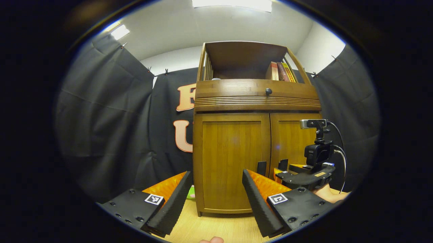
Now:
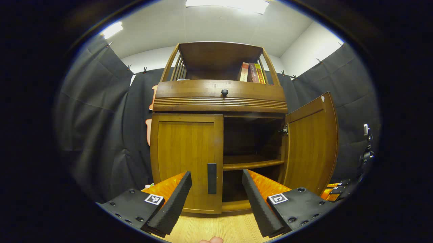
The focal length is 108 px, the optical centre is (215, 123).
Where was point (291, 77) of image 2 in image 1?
[312, 74]
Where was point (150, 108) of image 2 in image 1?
[179, 109]
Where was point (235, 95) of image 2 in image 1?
[276, 93]
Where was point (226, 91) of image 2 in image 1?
[269, 90]
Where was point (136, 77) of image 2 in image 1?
[158, 79]
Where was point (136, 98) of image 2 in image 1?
[161, 100]
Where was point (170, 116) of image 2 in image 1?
[215, 116]
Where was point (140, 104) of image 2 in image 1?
[166, 106]
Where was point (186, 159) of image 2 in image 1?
[234, 159]
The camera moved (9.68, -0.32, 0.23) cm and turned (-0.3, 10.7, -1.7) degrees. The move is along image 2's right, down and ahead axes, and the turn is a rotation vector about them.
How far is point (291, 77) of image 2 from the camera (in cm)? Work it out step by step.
Same point in image 1: (312, 74)
Lens distortion: too large to triangulate
Depth by eye ≈ 106.0 cm
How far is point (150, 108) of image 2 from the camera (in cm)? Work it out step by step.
Same point in image 1: (179, 109)
Lens distortion: too large to triangulate
Depth by eye ≈ 90.1 cm
